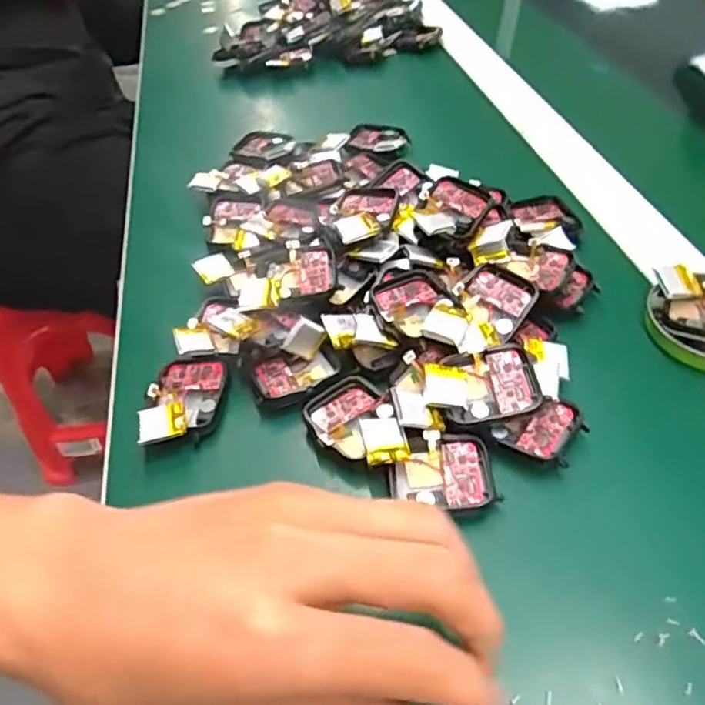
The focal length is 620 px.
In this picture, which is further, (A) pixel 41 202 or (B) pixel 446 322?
(A) pixel 41 202

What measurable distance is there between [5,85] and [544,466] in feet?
2.46

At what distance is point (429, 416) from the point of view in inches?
10.62

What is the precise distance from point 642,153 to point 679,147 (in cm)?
6.8

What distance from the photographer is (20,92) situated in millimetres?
723

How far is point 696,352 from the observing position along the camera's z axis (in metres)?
0.30

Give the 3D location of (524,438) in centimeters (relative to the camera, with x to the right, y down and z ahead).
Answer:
(7.5, 3.8, 27.1)

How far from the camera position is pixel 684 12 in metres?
1.06

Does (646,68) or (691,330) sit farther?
(646,68)

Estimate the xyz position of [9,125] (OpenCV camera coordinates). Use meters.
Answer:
(-0.392, -0.259, 0.707)

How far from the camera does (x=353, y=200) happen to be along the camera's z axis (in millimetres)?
368

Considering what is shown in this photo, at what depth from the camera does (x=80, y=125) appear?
2.456ft

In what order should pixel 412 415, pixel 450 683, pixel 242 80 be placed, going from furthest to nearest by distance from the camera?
pixel 242 80, pixel 412 415, pixel 450 683

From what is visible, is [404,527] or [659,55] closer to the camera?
[404,527]

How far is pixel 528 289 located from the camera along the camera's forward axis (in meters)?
0.32

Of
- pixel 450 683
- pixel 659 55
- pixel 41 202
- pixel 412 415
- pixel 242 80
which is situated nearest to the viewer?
pixel 450 683

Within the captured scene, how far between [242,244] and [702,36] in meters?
1.08

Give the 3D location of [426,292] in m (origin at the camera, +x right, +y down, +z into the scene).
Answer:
(0.038, -0.031, 0.317)

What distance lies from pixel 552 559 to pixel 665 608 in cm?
4.1

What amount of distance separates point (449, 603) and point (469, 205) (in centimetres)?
24.9

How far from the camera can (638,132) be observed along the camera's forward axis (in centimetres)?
117.1

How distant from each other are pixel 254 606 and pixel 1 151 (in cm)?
73.2

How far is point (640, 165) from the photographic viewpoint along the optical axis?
3.882 feet
